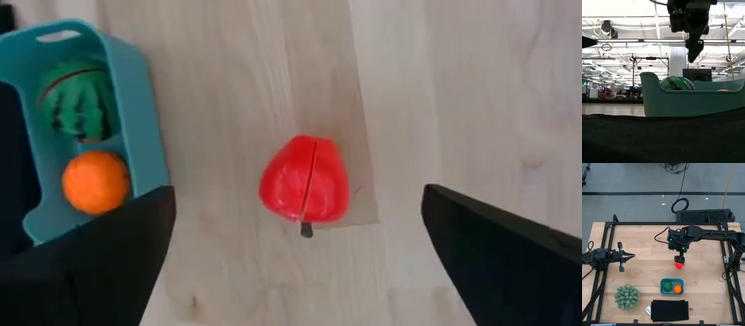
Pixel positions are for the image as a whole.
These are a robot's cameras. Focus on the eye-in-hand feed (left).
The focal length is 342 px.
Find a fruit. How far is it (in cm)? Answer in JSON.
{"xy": [304, 181], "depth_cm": 20.6}
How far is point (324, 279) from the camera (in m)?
0.262
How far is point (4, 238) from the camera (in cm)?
29.9
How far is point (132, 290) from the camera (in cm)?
7.9
